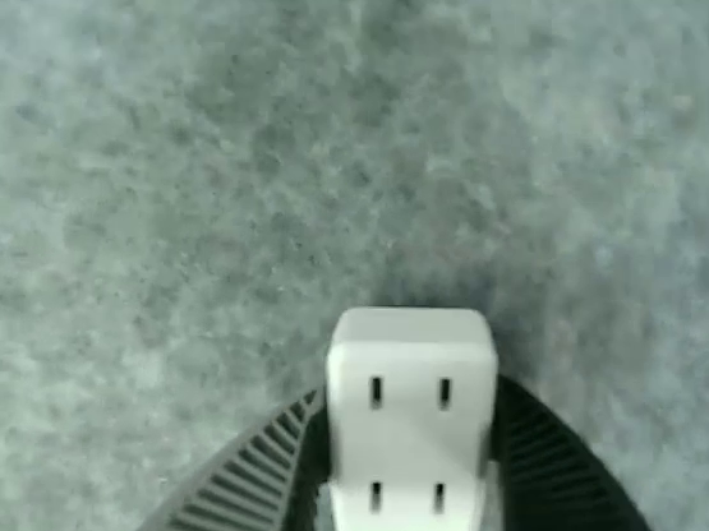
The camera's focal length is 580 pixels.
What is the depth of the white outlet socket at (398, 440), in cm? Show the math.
Physical size: about 2.7 cm
Edge pixels: (330, 440), (489, 440)
Size in the image = 489 - 330 = 159 px
Distance = focal length * physical size / size in the image = 580 * 2.7 / 159 = 9.8 cm
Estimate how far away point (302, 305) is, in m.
0.112
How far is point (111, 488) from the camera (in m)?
0.122
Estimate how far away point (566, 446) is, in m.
0.095
